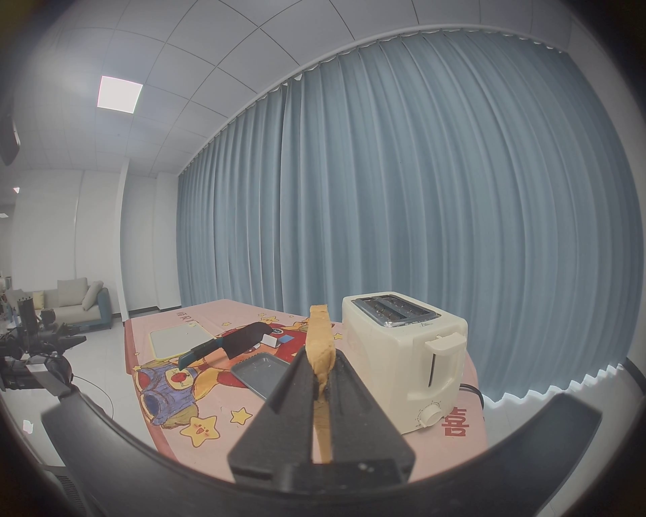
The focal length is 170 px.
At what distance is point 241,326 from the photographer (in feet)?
1.916

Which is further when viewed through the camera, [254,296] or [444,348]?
[254,296]

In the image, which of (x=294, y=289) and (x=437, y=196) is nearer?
(x=437, y=196)

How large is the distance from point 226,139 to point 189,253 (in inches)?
74.32

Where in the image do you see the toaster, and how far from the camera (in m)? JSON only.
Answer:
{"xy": [400, 354], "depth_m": 0.160}

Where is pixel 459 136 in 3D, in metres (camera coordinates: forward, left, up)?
(0.717, -0.794, 0.710)

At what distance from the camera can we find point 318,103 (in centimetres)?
116.9

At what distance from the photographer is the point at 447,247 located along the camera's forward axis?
0.851 meters

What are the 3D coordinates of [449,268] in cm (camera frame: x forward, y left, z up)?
(85.9, -71.4, -5.6)

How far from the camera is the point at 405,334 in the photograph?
0.573ft

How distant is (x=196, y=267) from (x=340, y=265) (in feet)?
7.872

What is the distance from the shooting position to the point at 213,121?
1.774 meters

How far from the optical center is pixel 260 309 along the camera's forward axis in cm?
80.9

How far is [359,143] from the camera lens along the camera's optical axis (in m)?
1.043

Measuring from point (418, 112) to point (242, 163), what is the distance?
1.717 m

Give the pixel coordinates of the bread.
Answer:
[320, 350]

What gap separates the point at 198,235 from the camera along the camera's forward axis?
2.268m

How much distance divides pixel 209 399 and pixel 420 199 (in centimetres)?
115.3

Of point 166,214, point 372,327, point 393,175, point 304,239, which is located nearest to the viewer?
point 372,327
